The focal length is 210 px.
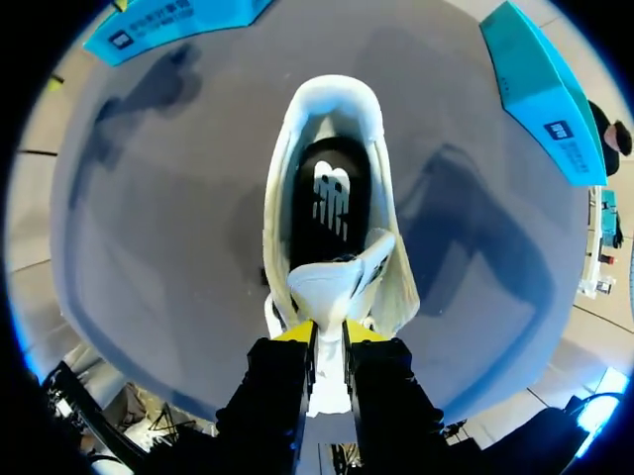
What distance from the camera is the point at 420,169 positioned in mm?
200

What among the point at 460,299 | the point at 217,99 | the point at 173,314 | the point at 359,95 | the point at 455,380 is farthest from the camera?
the point at 455,380

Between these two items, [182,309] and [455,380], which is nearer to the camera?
[182,309]

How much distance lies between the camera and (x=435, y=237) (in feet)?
0.696

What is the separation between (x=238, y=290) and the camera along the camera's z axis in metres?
0.199

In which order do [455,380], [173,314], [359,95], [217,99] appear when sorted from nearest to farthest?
1. [359,95]
2. [217,99]
3. [173,314]
4. [455,380]

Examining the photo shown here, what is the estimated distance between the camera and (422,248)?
0.696 feet

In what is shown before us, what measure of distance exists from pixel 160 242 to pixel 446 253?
332mm

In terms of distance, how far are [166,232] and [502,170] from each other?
44.4 centimetres

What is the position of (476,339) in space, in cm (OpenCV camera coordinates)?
(23.3, 15.4, 24.5)

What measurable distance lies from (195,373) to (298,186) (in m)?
0.290

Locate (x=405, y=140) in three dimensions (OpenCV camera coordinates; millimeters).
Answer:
(81, -111, 194)

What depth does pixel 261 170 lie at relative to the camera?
185 mm

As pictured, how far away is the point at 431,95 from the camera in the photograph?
18.9cm

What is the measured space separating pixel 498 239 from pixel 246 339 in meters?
0.353

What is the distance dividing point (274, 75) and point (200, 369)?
1.252 ft

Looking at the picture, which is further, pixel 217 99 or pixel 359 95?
pixel 217 99

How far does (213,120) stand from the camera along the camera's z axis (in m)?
0.171

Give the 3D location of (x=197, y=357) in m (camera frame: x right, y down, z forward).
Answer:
(-0.177, 0.152, 0.205)

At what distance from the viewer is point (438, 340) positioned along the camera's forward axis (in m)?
0.234

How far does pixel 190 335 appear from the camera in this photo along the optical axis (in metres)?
0.200

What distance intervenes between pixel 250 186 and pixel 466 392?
50.0 cm
